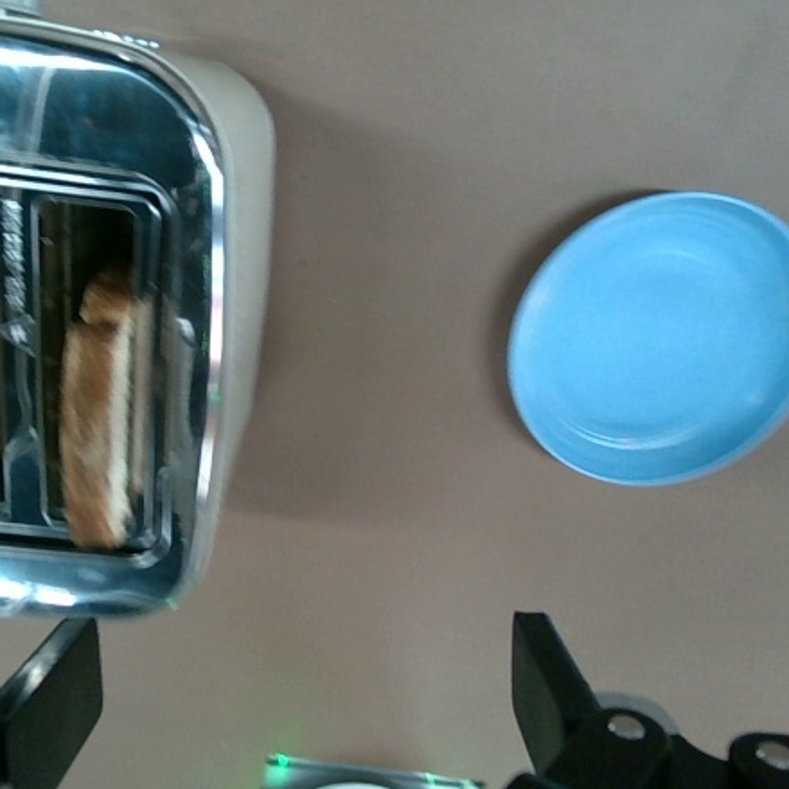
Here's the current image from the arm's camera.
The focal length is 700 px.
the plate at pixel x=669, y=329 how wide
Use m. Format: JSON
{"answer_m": 0.199}
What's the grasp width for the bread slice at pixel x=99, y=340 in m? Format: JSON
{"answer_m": 0.023}
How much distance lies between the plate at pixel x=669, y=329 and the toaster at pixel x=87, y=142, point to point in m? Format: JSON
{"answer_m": 0.372}
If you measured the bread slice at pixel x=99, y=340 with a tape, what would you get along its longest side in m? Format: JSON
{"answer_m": 0.102}
